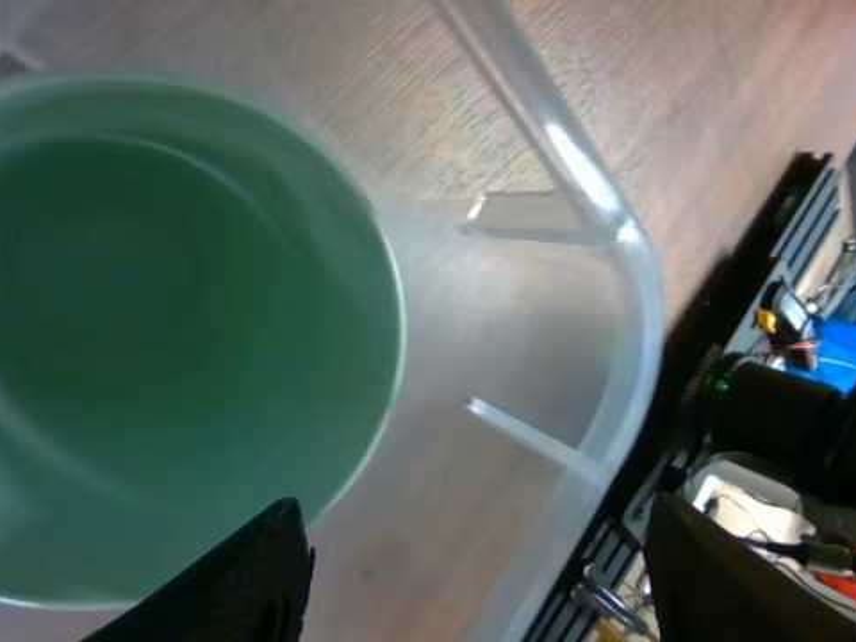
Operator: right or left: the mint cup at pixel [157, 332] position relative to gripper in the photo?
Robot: Left
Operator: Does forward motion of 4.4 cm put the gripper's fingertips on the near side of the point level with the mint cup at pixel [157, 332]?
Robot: Yes
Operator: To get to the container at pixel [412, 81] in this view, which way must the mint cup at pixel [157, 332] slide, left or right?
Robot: Right
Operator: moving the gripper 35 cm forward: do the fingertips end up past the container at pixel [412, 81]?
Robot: Yes
